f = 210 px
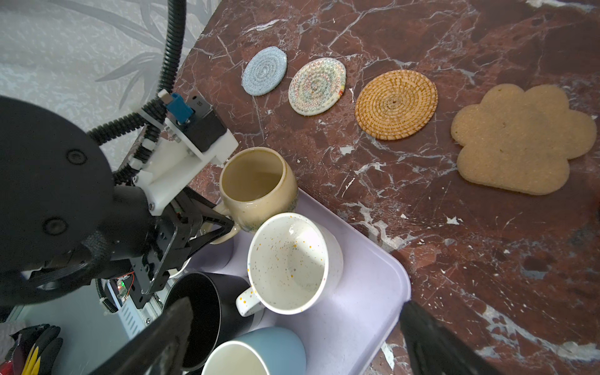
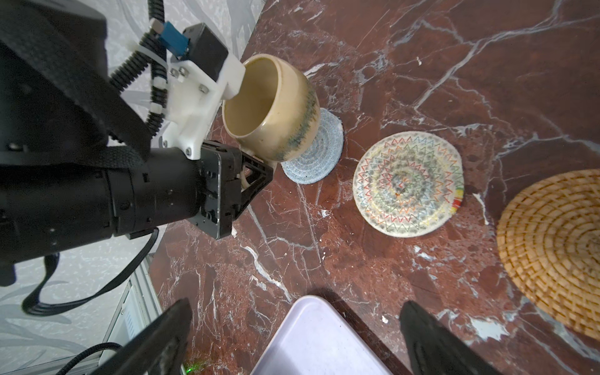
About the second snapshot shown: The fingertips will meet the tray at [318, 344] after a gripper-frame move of 3.2 cm right, 16.8 cm down and 7.8 cm forward.
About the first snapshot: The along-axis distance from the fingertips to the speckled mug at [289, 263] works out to 16.0 cm.
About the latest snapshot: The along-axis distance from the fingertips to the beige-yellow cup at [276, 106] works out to 13.9 cm.
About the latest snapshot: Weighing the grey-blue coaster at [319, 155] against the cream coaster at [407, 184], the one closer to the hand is the cream coaster.
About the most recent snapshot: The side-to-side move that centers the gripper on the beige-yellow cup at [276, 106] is 1.2 cm left.
